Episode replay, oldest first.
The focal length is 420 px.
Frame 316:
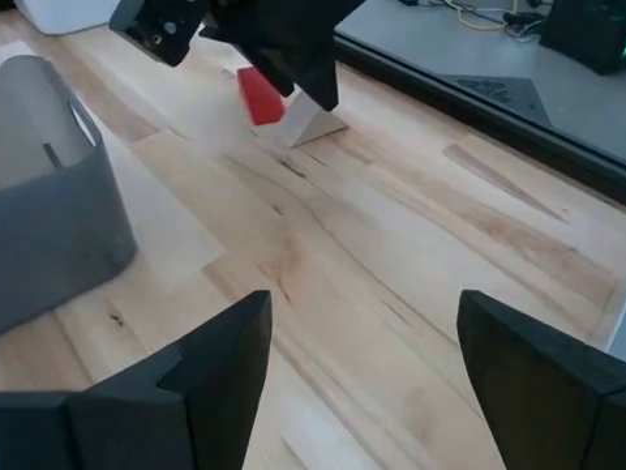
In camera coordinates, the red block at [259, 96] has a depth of 37.2 cm.
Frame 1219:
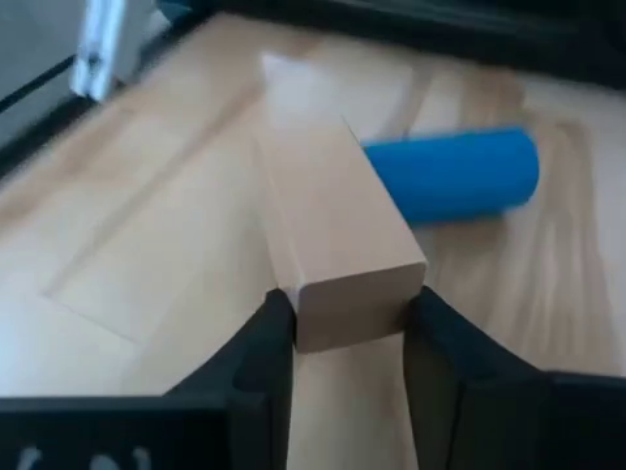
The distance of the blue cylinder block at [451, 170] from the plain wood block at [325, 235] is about 5.5 cm.
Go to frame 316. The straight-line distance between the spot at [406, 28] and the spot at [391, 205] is 264.1 cm.
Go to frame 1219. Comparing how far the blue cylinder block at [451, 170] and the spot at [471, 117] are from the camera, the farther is the spot at [471, 117].
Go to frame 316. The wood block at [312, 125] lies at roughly 35.6 cm from the camera.
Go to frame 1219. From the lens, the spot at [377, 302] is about 9.2 cm away.
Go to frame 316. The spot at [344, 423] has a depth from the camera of 19.5 cm.
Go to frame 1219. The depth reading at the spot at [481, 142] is 13.3 cm.
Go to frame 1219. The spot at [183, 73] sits 21.2 cm from the camera.
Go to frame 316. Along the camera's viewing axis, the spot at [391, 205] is 29.3 cm out.
